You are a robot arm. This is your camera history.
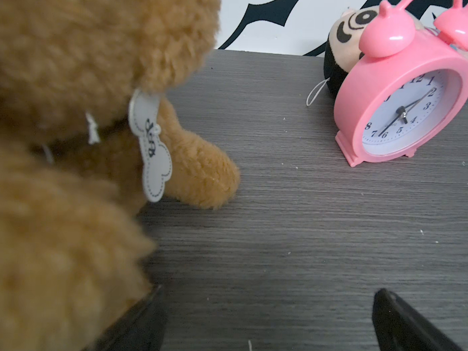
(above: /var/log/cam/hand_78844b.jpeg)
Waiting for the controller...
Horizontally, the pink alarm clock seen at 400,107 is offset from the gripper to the right.
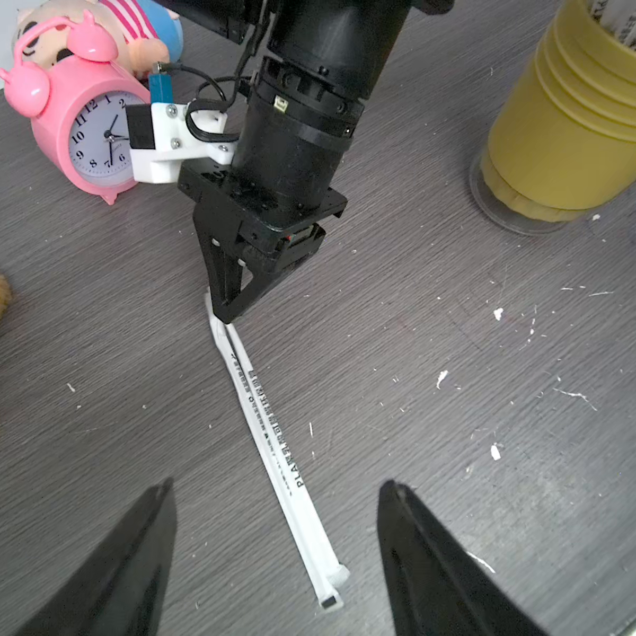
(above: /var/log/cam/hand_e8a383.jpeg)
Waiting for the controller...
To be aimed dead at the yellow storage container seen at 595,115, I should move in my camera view up.
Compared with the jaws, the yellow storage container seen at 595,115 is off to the right.
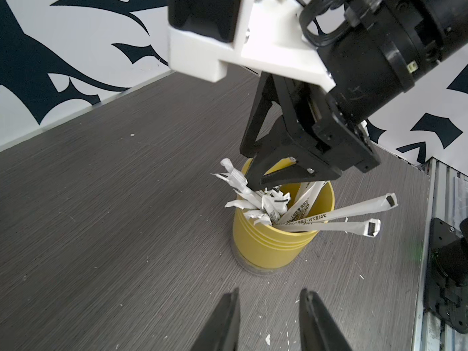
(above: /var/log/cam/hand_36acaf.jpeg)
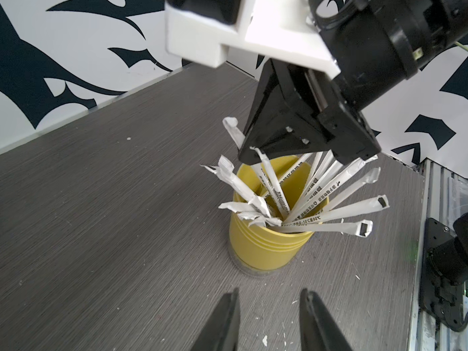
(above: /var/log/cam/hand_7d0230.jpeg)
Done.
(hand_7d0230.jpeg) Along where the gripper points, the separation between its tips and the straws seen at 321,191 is 16.2 cm.
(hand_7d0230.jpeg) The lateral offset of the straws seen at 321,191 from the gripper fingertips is 6.4 cm right.
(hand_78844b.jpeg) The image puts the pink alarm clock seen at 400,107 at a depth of 18.6 cm.
